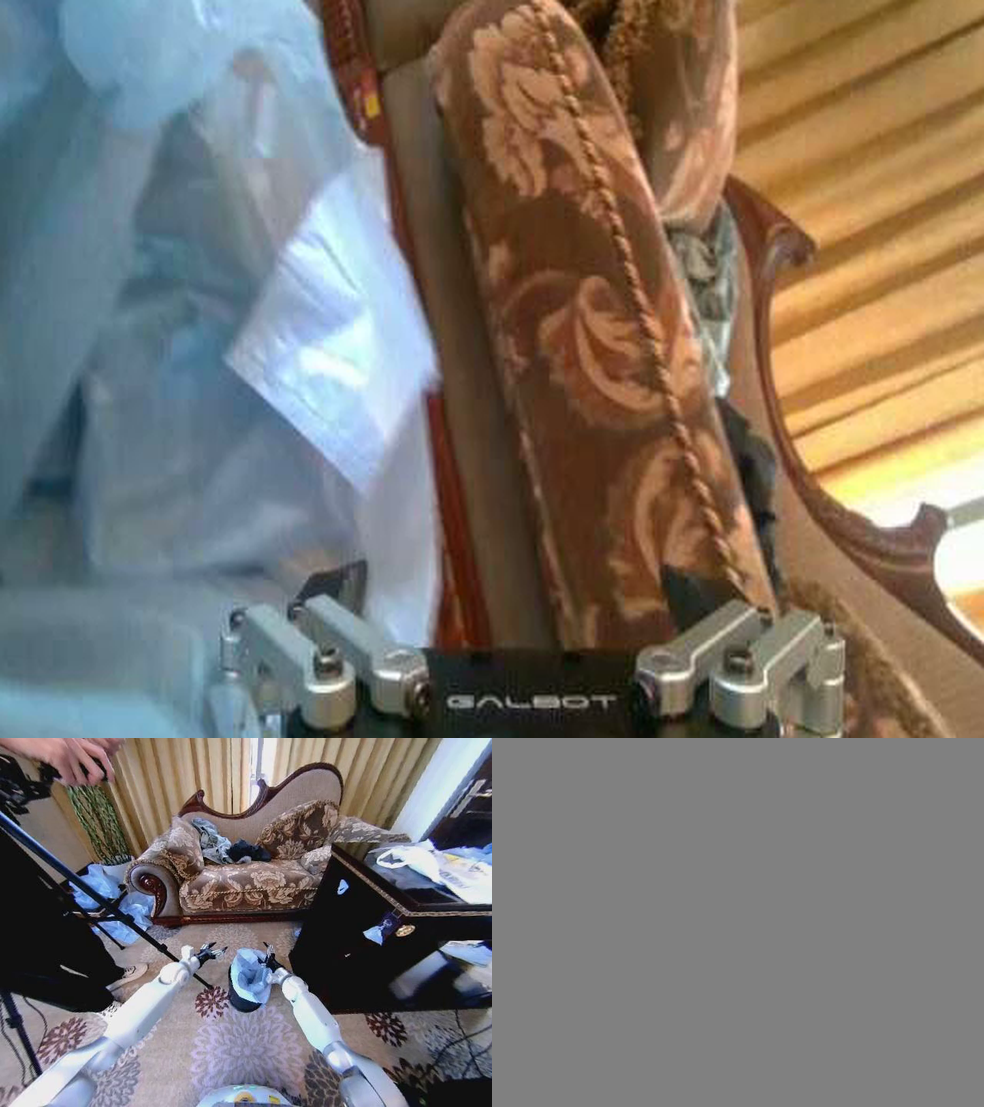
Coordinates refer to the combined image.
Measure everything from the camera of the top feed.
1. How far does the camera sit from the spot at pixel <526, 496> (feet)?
2.2 ft from the camera.
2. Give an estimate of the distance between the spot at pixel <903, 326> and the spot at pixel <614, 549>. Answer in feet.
Best guess: 6.1 ft.
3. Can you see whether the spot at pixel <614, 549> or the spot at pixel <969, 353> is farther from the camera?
The spot at pixel <969, 353> is the more distant one.
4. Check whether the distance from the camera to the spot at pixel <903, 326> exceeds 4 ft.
yep
